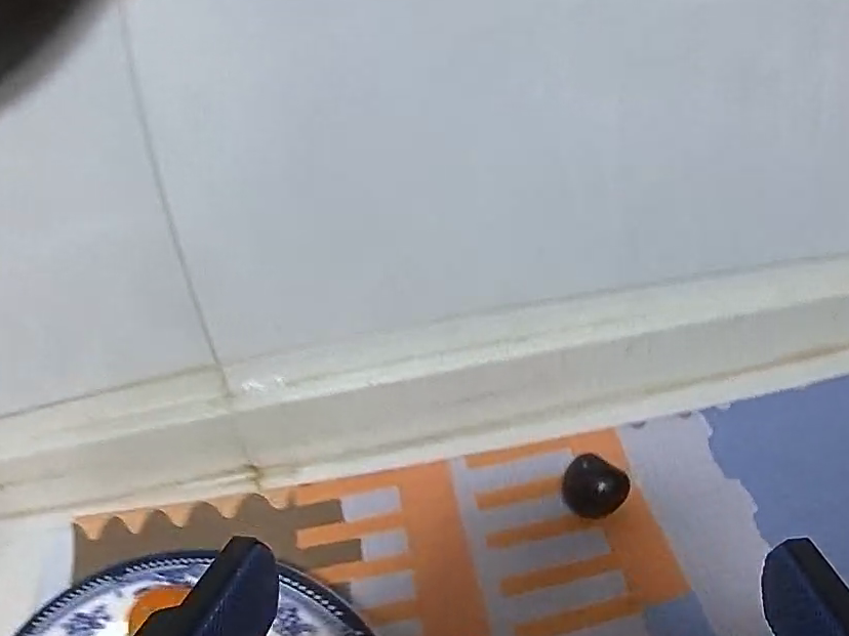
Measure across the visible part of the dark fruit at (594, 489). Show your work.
Real size ≈ 2.9 cm
Edge pixels: (565, 471), (619, 505)
Size in pixels = √((619 - 565)² + (505 - 471)²) = 64 px
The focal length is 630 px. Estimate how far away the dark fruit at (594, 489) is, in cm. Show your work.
Distance = focal length × real size / size in pixels = 630 × 2.9 / 64 = 28.5 cm
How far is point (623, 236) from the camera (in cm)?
30.9
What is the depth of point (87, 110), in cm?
20.2
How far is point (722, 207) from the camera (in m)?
0.313
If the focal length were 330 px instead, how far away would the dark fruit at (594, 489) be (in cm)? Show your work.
Distance = focal length × real size / size in pixels = 330 × 2.9 / 64 = 15.0 cm
